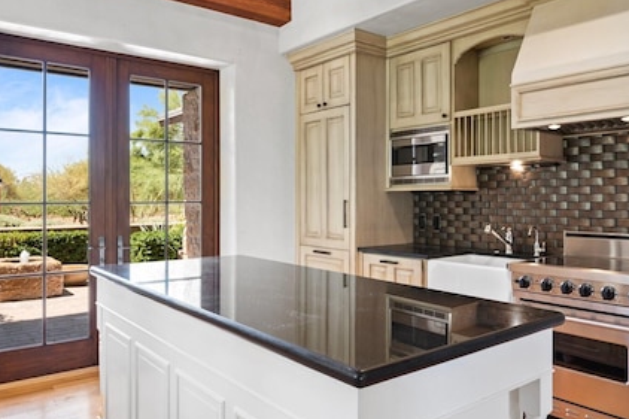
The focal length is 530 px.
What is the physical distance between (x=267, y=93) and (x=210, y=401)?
3314mm

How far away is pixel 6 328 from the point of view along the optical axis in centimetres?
365

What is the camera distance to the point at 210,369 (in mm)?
1689

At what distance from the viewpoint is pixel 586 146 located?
3.26 meters

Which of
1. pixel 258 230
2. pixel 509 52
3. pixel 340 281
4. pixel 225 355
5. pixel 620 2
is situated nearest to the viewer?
pixel 225 355

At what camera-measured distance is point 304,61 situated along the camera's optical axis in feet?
14.8

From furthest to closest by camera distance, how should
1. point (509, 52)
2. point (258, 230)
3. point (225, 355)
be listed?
point (258, 230)
point (509, 52)
point (225, 355)

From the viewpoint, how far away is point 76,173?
3.88 meters

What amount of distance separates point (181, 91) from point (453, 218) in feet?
8.12

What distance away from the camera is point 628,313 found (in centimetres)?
250

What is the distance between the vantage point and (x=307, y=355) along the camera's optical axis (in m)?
1.19

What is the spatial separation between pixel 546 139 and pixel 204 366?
252 cm

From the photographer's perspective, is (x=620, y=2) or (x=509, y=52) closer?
(x=620, y=2)

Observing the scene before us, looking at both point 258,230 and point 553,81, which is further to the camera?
point 258,230

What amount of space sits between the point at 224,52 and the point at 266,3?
519 millimetres

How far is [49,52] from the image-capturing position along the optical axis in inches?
149

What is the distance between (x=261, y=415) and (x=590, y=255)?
2559mm

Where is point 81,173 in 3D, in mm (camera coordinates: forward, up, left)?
(3897, 261, 1699)

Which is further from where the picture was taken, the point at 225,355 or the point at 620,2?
the point at 620,2

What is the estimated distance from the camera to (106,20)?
3759 mm

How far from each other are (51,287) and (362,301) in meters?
2.92

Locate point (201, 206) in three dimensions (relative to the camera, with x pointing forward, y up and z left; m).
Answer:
(4.50, 0.03, 0.95)

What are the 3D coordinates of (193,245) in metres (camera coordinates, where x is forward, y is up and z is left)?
(4.46, -0.30, 1.02)
